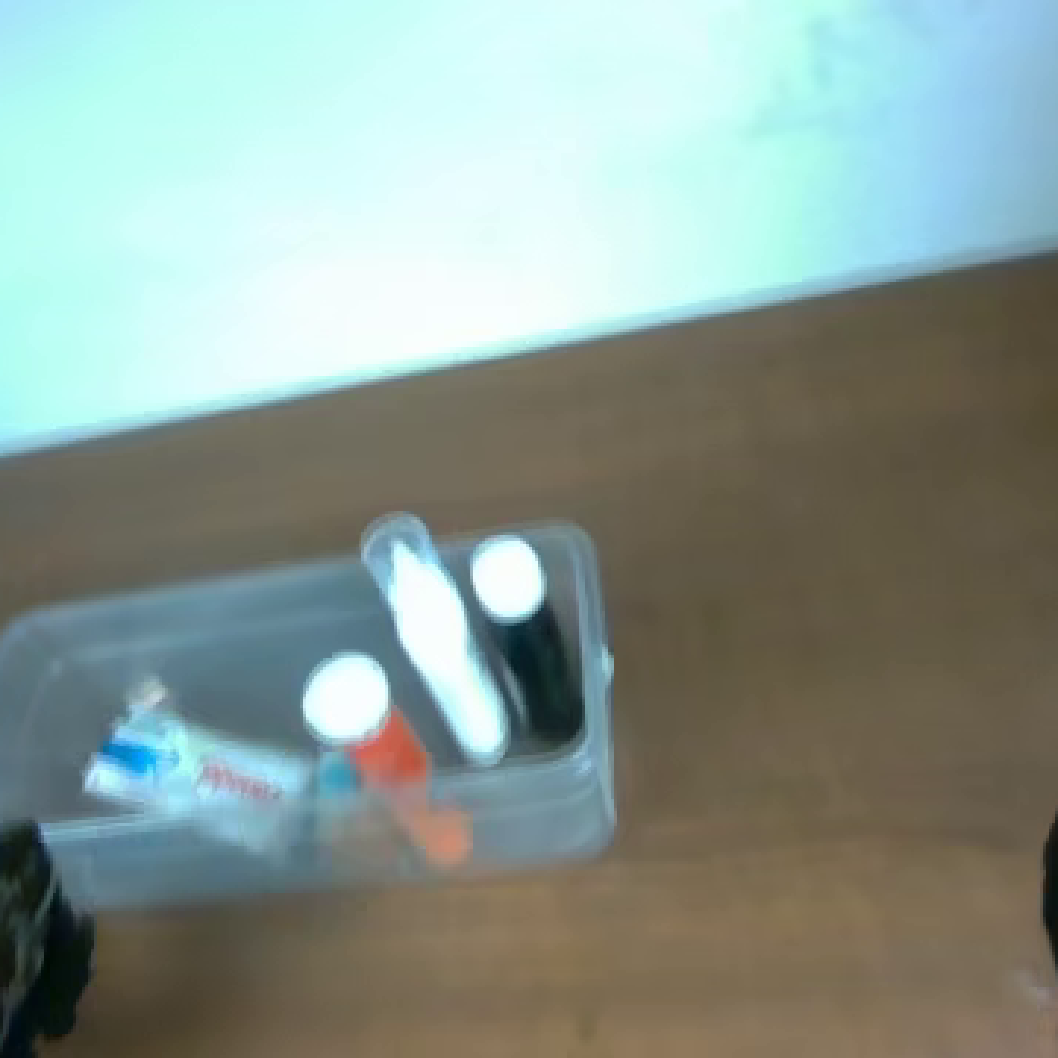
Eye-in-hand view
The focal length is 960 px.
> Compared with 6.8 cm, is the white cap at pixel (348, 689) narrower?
Yes
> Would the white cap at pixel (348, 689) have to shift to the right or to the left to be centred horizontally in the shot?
right
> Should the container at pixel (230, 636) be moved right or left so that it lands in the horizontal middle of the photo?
right
